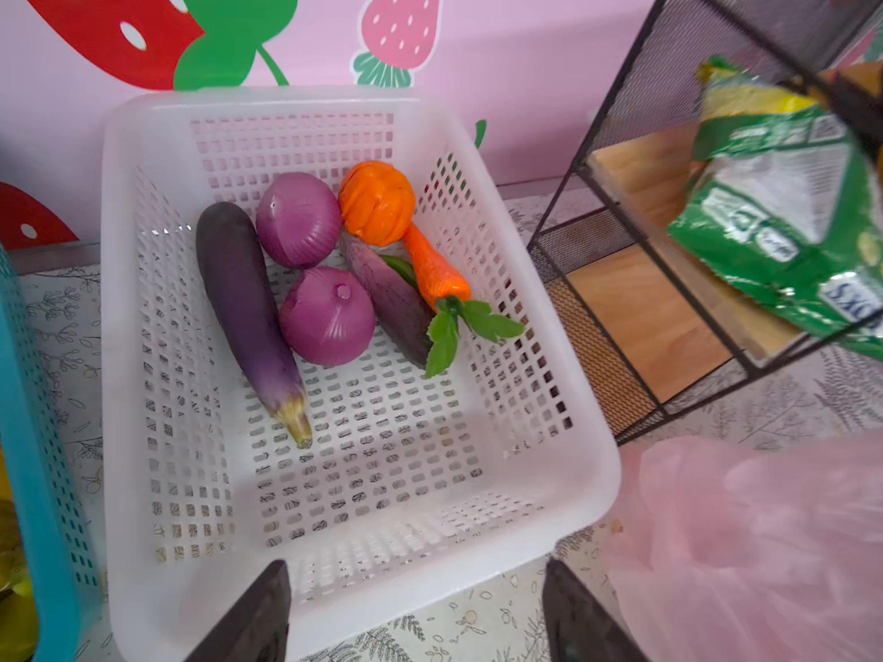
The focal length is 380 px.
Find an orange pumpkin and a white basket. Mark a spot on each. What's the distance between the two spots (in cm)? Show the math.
Orange pumpkin: pixel (377, 202), depth ≈ 32.5 cm
White basket: pixel (570, 417), depth ≈ 24.9 cm
Difference in the image plane ≈ 20.9 cm
Depth difference = 32.5 - 24.9 = 7.6 cm
Distance = sqrt(difference in the image plane^2 + depth difference^2) = sqrt(20.9^2 + 7.6^2) = 22.2 cm
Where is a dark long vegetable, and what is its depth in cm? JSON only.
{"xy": [391, 298], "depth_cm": 31.8}
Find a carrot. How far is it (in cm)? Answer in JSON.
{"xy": [433, 268], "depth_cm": 31.7}
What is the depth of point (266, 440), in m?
0.292
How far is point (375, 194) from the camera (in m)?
0.323
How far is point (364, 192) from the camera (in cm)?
32.3
